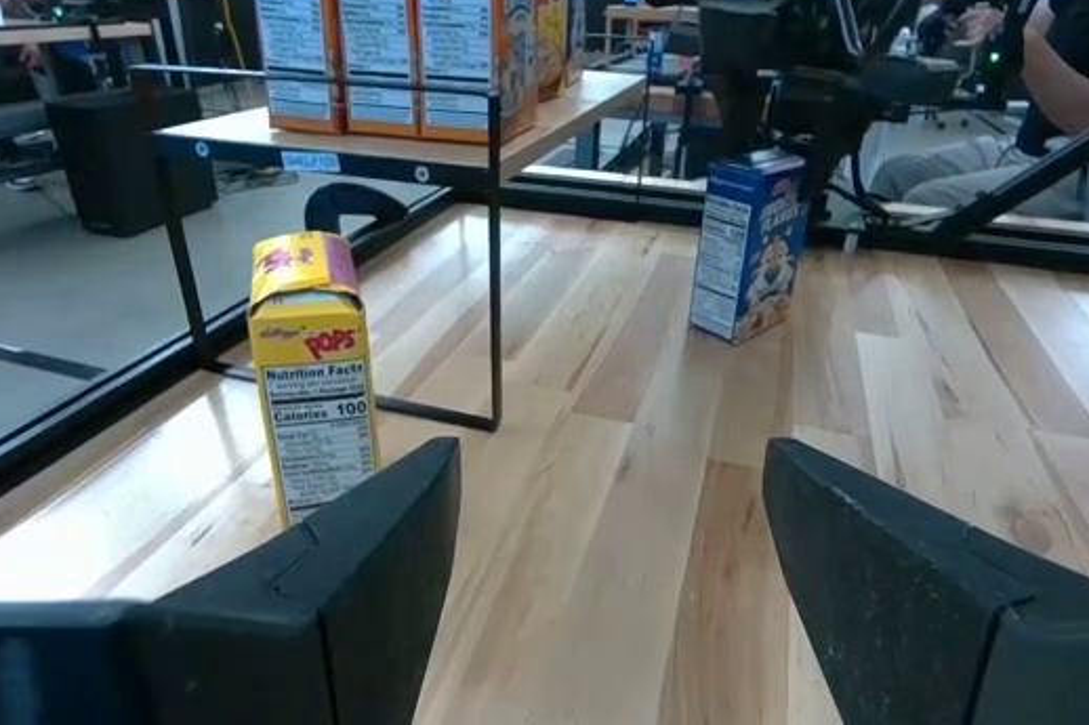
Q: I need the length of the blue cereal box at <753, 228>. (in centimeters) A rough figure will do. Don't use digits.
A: thirteen centimetres
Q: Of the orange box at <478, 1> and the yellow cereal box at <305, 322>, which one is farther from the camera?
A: the orange box
